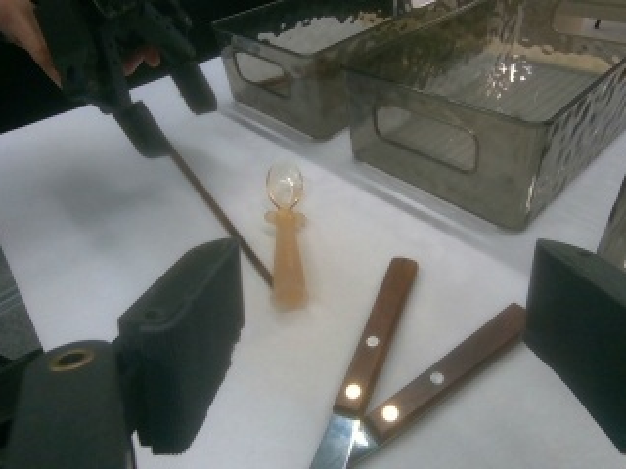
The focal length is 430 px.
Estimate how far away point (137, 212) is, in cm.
32.5
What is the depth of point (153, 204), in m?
0.330
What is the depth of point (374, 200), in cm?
30.7
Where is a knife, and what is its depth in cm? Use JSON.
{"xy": [491, 341], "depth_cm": 20.1}
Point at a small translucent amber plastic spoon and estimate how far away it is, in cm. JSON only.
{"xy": [284, 288], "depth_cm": 24.2}
